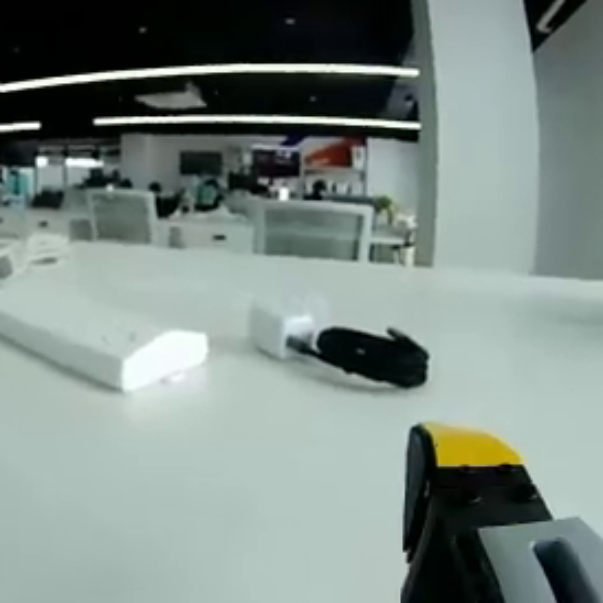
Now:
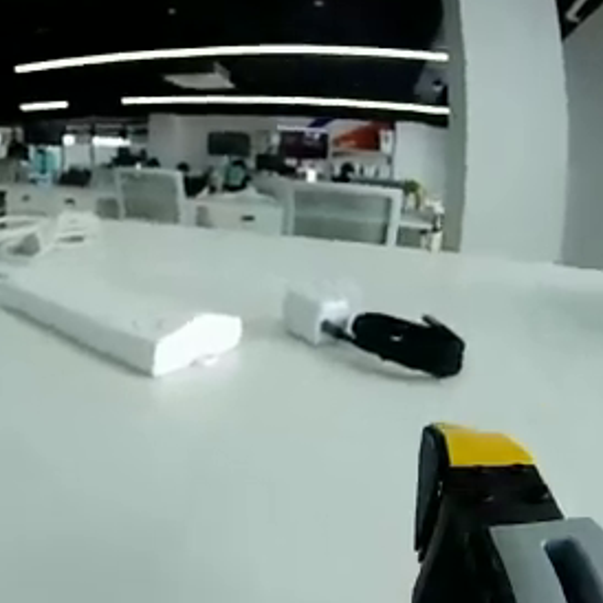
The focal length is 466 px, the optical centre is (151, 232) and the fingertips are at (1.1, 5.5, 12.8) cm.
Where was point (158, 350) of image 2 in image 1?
[126, 367]
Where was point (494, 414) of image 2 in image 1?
[474, 419]
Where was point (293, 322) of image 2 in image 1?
[260, 338]
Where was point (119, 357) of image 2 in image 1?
[88, 374]
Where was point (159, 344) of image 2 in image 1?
[126, 361]
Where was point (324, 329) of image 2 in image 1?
[289, 344]
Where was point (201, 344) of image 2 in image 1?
[168, 361]
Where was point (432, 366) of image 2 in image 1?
[397, 378]
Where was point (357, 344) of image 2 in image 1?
[322, 358]
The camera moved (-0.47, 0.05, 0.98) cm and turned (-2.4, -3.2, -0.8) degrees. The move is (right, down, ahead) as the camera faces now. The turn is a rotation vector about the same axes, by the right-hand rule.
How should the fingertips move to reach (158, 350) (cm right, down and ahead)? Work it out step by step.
In image 1: (126, 367)
Lens distortion: small
With the camera's turn undone = (126, 367) rotated by (2.4, 3.2, 0.8) degrees = (150, 346)
Shift in x = 150 - 158 = -8 px, too small to triangulate
Estimated depth ≈ 28.3 cm
Right of the camera ≈ 0.5 cm
Down from the camera ≈ 7.3 cm
Offset = (right, down, depth) - fingertips = (0.5, 7.3, 28.3) - (1.1, 5.5, 12.8) = (-0.6, 1.8, 15.5) cm
Between the fingers? no
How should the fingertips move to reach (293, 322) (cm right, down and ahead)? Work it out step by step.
In image 1: (260, 338)
Lens distortion: small
With the camera's turn undone = (260, 338) rotated by (2.4, 3.2, 0.8) degrees = (285, 321)
Shift in x = 285 - 293 = -8 px, too small to triangulate
Estimated depth ≈ 37.3 cm
Right of the camera ≈ 12.0 cm
Down from the camera ≈ 7.5 cm
Offset = (right, down, depth) - fingertips = (12.0, 7.5, 37.3) - (1.1, 5.5, 12.8) = (10.9, 2.0, 24.5) cm
Between the fingers? no
